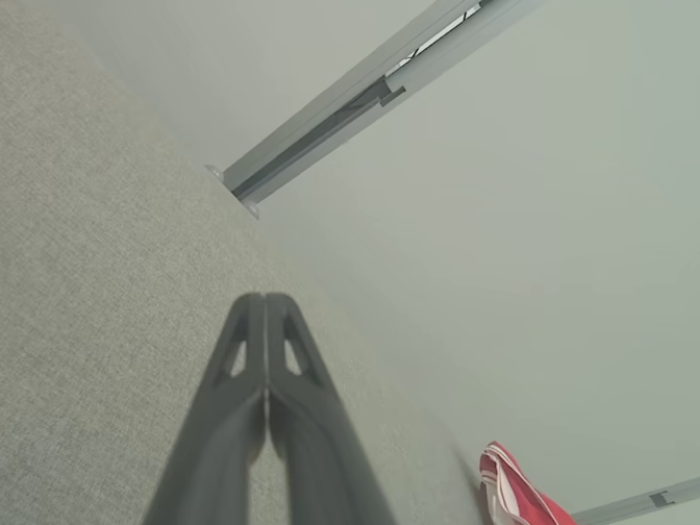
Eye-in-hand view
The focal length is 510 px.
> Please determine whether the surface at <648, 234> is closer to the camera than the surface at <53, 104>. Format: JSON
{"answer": false}
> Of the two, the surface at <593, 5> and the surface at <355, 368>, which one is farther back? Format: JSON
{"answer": "surface at <593, 5>"}
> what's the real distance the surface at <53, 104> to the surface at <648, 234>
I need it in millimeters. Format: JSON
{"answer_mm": 733}
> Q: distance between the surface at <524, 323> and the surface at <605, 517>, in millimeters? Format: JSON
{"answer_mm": 565}
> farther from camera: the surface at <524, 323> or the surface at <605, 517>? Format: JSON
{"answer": "surface at <605, 517>"}
